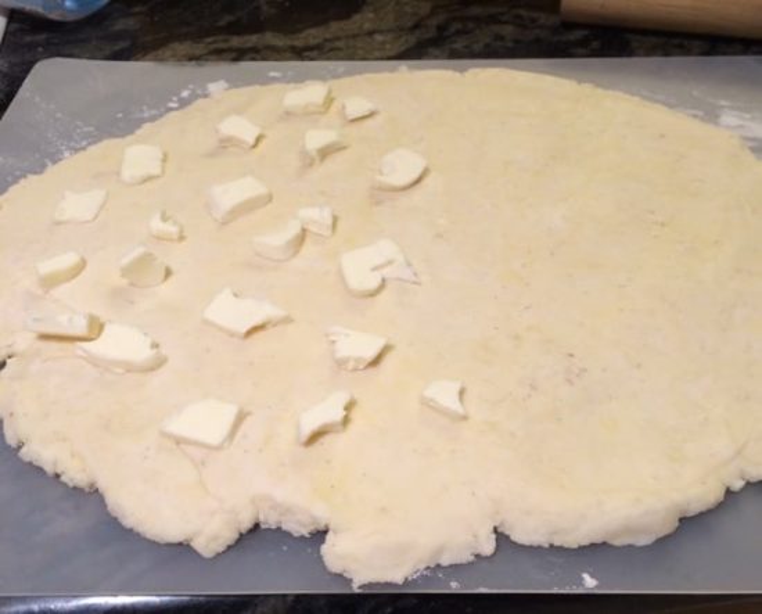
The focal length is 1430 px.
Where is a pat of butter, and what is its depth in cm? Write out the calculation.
Location: (122, 349)
Edges: (76, 344), (165, 356)
Size in pixels = sqrt((165 - 76)^2 + (356 - 344)^2) = 90 px
True size: about 4.1 cm
Distance = focal length * true size / size in pixels = 1430 * 4.1 / 90 = 65.1 cm
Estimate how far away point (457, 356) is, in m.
0.652
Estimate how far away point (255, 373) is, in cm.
65.2
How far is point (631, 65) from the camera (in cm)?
84.6
